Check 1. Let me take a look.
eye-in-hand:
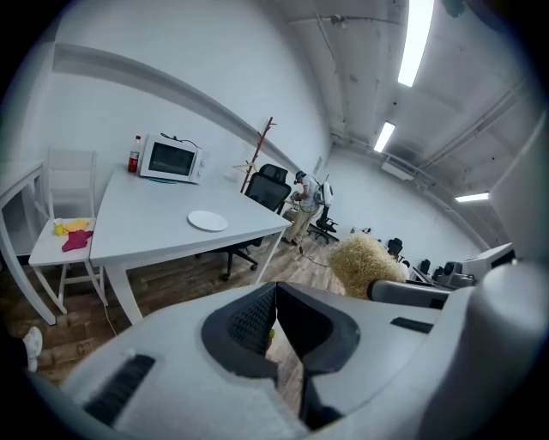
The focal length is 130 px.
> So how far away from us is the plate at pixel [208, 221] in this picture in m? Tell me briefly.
Around 0.462 metres.
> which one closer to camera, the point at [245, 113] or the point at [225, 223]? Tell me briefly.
Should be the point at [225, 223].
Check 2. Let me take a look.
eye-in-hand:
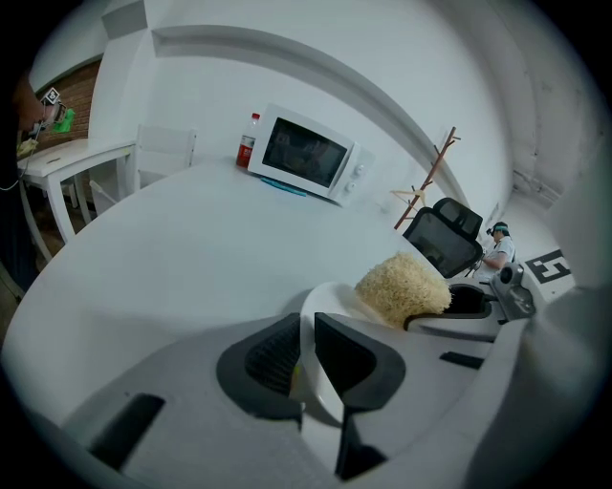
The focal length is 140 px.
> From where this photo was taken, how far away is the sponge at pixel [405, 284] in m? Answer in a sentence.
The depth is 0.117 metres.
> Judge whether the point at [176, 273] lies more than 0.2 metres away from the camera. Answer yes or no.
no
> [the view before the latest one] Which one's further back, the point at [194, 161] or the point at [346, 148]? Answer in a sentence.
The point at [346, 148] is more distant.
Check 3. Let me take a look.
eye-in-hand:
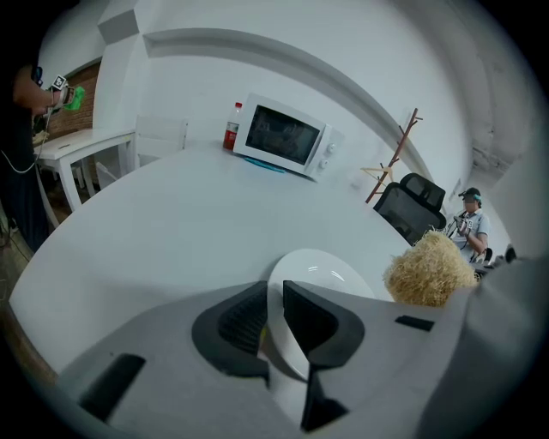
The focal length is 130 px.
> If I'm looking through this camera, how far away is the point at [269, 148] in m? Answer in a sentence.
That's 0.480 metres.
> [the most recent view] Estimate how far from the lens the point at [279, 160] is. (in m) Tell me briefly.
0.511 metres.
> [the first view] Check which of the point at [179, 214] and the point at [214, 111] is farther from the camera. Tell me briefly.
Probably the point at [214, 111].
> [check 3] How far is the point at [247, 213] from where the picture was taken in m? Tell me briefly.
Roughly 0.209 metres.
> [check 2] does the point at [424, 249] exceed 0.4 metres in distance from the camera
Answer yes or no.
yes
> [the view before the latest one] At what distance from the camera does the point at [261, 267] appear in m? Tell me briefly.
Roughly 0.170 metres.
